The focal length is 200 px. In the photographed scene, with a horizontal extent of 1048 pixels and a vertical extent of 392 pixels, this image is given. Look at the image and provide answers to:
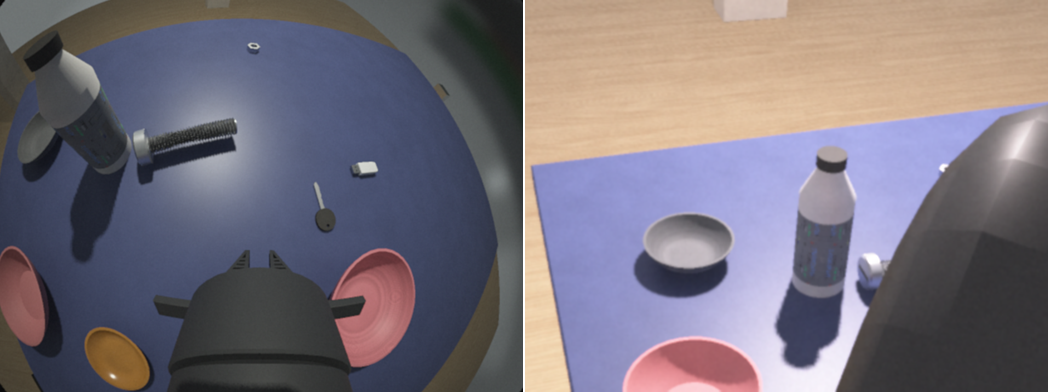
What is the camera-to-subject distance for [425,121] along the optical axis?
377 millimetres

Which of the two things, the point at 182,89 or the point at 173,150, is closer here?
the point at 173,150

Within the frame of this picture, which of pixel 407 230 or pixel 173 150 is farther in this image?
pixel 407 230

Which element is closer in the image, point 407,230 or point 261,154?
point 261,154

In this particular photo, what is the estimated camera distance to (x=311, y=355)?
0.046m

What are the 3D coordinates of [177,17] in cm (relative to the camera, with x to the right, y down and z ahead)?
(-98.3, -208.0, 155.2)

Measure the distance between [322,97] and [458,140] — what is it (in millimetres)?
599

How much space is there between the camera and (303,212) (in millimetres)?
220

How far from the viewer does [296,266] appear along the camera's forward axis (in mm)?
200

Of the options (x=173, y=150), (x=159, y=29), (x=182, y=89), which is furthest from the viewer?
(x=159, y=29)

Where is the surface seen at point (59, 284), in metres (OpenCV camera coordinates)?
(-0.231, 0.101, 0.129)

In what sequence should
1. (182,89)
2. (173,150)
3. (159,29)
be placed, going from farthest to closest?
(159,29), (182,89), (173,150)

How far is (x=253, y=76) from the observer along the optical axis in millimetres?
269

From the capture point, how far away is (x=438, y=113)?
17.00 inches

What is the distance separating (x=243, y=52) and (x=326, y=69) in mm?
158

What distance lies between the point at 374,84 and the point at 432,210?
0.966ft

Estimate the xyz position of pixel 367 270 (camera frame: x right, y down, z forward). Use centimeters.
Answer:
(12.8, 9.1, 20.7)

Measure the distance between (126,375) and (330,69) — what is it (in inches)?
22.10

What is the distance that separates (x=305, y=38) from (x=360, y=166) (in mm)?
333

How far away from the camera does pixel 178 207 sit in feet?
0.630

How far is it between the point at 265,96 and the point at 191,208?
182 mm

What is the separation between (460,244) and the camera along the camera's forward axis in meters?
0.286

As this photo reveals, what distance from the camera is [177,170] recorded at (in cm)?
20.2
